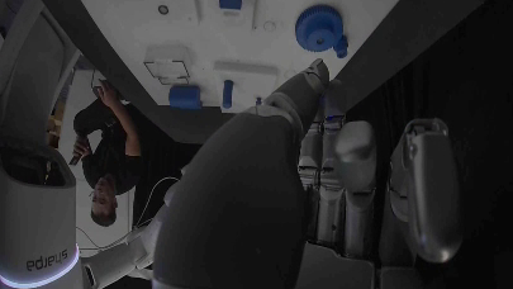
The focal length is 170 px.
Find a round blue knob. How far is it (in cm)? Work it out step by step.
Position in the image: (317, 25)
Endpoints: (321, 4), (321, 51)
Size in pixels = 51 − 4 = 47 px
Real size ≈ 4.9 cm
Depth = focal length × real size ÷ size in pixels = 170 × 4.9 ÷ 47 = 17.7 cm
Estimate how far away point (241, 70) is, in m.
0.263
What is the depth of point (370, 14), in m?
0.177
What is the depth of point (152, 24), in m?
0.163
